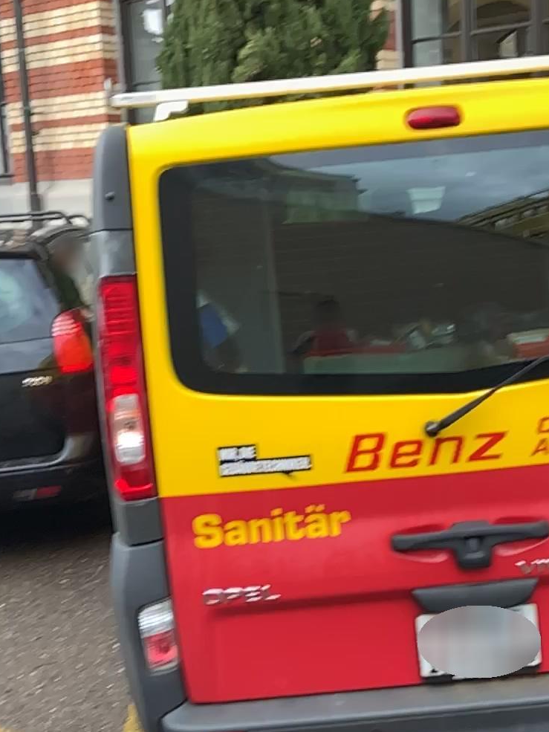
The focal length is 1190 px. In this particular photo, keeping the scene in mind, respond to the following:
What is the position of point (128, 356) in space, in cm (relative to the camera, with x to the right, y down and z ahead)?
(-36, -3, 296)

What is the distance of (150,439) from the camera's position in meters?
2.92

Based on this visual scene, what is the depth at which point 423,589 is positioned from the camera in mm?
2926

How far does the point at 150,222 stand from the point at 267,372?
465 mm

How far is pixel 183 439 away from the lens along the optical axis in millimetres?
2918

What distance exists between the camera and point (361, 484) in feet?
9.53

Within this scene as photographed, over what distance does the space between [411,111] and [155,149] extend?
63 centimetres

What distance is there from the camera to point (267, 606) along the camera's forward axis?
2.95m

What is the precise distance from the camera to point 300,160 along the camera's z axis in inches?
115

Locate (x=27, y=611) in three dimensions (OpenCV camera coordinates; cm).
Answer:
(-100, 100, 488)

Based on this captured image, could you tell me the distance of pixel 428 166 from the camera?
2.86 m

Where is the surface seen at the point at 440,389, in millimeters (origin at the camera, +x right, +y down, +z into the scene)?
(403, 57, 2878)

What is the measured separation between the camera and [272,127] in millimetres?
2898

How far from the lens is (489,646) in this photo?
9.61 feet
